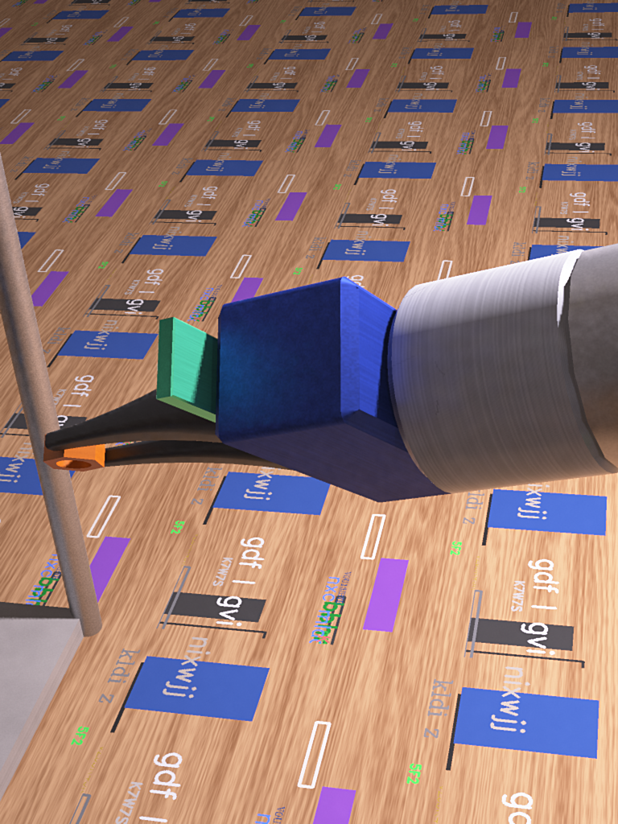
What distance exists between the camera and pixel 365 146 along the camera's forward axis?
1.469 metres

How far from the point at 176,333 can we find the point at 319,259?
0.878 m

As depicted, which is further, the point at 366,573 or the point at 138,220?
the point at 138,220

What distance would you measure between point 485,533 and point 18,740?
1.094ft

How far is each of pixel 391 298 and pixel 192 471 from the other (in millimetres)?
295

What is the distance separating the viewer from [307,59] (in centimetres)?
174.3

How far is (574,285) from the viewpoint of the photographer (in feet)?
1.149

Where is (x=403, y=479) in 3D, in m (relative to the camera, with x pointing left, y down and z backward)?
(-0.031, 0.022, -0.421)

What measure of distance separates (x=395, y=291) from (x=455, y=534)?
0.353 meters

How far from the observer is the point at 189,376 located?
14.75 inches

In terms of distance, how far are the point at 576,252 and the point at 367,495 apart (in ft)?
0.390

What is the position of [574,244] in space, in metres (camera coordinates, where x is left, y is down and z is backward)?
(-0.250, -0.158, -1.227)

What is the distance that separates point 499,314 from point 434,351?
0.021 meters

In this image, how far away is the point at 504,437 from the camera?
1.178ft

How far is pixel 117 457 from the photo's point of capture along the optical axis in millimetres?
474

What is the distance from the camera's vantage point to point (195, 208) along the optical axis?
136.1cm

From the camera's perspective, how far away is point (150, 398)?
16.53 inches

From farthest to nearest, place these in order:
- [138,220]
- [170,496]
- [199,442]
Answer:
[138,220], [170,496], [199,442]

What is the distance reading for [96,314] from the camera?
118.2 cm

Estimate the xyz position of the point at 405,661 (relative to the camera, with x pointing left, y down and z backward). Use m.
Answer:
(-0.058, 0.150, -0.782)

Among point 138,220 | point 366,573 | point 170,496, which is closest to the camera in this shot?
point 366,573

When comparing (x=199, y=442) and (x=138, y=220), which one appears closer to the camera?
(x=199, y=442)

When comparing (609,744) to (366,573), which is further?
(366,573)
